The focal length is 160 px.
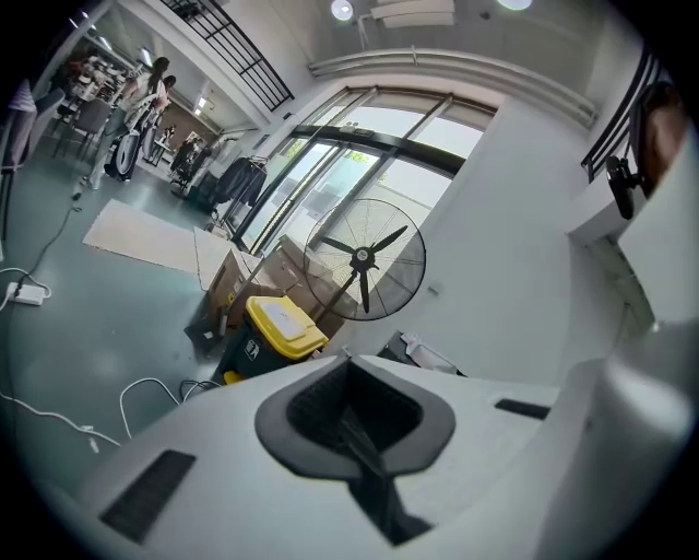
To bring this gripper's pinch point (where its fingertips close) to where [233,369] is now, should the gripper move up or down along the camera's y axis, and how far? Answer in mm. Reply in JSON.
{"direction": "down", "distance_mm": 481}

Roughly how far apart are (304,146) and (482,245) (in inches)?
131.03

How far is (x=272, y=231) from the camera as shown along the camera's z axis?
231.6cm

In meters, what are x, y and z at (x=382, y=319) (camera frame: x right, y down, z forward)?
(0.265, 0.320, 1.233)

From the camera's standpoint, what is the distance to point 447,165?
1.55 meters

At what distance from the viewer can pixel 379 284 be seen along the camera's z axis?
1067 mm

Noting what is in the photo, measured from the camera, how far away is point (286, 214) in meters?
2.28

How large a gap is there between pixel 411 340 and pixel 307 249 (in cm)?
92.5

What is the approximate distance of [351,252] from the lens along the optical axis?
1044 mm

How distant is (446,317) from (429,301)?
6.67 inches

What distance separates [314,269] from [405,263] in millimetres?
684

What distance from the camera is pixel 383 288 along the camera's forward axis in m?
1.05

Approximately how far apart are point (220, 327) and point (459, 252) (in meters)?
1.78

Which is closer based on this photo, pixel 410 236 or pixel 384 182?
pixel 410 236

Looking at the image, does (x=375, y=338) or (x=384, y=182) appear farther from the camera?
(x=384, y=182)

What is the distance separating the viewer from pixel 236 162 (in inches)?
90.98

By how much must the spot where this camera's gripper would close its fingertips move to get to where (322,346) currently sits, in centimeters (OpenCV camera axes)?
(-15.7, 34.0, 80.0)

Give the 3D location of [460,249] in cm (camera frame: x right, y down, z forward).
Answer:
(86.9, -22.1, 112.9)

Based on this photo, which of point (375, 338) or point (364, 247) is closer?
point (364, 247)

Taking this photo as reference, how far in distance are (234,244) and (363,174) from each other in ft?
8.08

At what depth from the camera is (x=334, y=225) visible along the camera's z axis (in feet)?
3.70

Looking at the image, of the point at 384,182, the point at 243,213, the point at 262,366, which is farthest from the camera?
the point at 243,213

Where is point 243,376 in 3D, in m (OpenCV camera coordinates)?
(-0.593, 0.554, 0.754)

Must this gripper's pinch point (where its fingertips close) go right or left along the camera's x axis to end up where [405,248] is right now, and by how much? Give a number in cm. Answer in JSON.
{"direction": "right", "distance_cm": 36.6}

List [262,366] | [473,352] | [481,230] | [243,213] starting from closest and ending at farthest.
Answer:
[262,366], [473,352], [481,230], [243,213]

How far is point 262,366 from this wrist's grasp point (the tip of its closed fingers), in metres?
0.80

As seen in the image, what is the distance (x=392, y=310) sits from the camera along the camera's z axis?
0.98 metres
